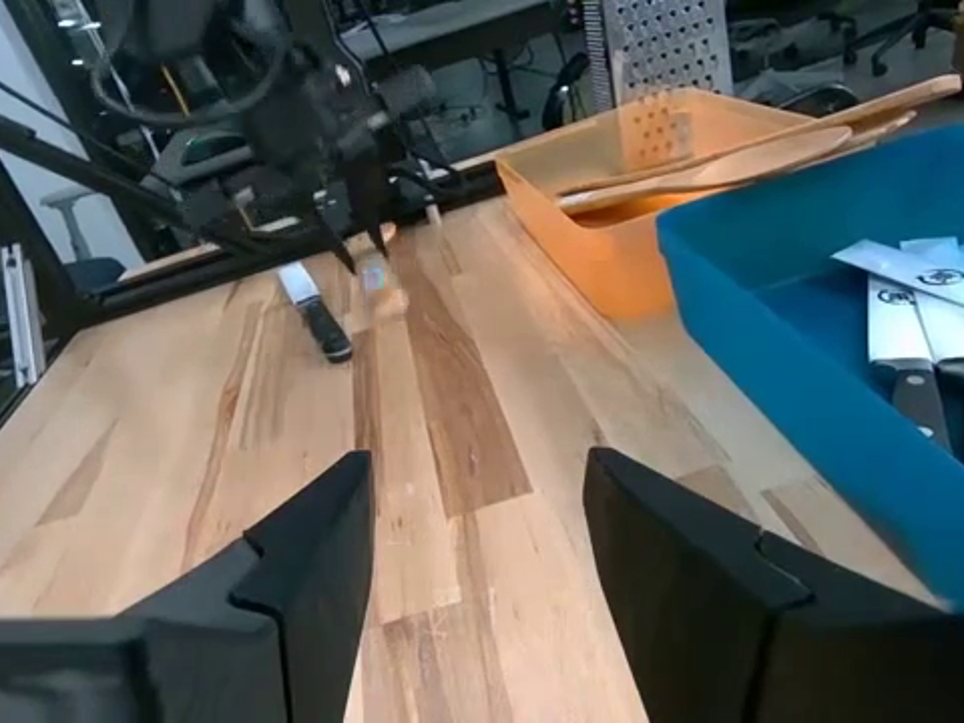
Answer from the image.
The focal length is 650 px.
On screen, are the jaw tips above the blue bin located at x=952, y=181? No.
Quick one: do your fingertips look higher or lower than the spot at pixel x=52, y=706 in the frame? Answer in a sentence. The fingertips are higher in the frame.
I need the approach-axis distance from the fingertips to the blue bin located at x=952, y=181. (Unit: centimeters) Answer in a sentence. Along where the gripper points, the separation between its tips and the blue bin located at x=952, y=181 is 28.4 cm.
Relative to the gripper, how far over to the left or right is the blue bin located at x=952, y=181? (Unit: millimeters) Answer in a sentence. The lateral offset of the blue bin located at x=952, y=181 from the gripper fingertips is 286 mm right.
